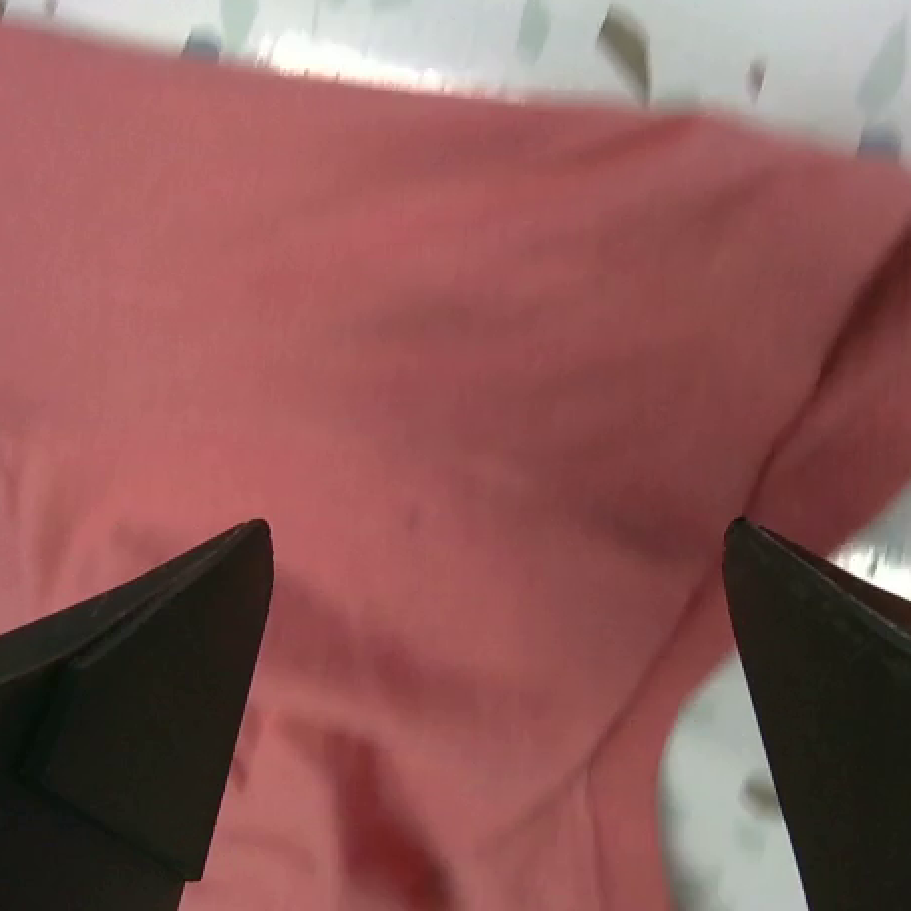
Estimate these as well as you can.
Operator: how far is the cloth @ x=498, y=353 away from the gripper tips
Use a full sentence.
Robot: The separation between the fingertips and the cloth measures 59 millimetres.
